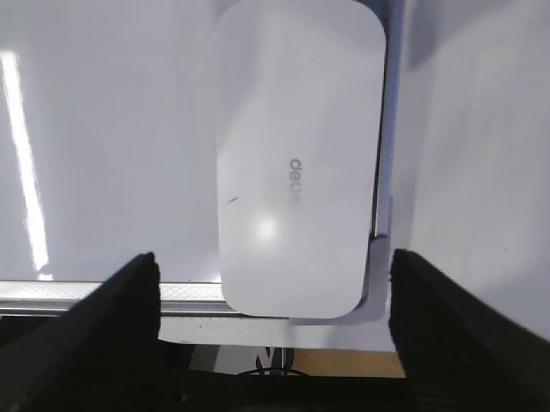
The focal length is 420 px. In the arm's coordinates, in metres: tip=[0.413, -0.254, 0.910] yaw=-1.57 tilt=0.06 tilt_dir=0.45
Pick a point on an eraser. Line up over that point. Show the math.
Eraser: pixel (296, 164)
Spot straight below the gripper: (273, 211)
Gap right in the image ≈ 0.009 m
Gap up in the image ≈ 0.019 m
Image right, in the arm's axes = (cos(yaw), sin(yaw)) = (cos(-1.57), sin(-1.57)) = (0.001, -1.000)
Image up, in the arm's axes = (-sin(yaw), cos(yaw)) = (1.000, 0.001)
Move = gap right × image right + gap up × image up = 0.009 × (0.001, -1.000) + 0.019 × (1.000, 0.001) = (0.019, -0.009) m
Goal = tip + move = (0.413, -0.254) + (0.019, -0.009) = (0.432, -0.263) m
Distance to move = √(0.019² + (-0.009)²) = 0.021 m
Lined up to begin with (within 0.02 m)? 0.021 ≥ 0.02, so no
